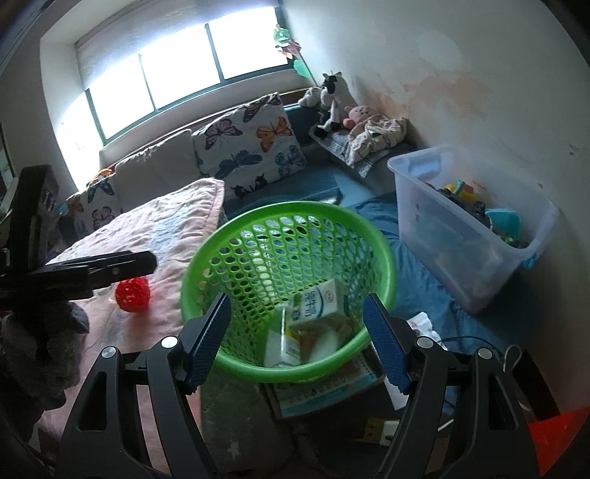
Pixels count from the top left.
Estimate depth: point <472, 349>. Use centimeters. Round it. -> Around 34 centimeters
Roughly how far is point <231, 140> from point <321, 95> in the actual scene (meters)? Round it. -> Around 0.56 meters
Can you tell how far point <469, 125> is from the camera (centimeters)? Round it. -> Around 49 centimeters
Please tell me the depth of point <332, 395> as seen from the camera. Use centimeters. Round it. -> Around 34 centimeters
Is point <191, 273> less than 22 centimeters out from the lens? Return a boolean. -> False
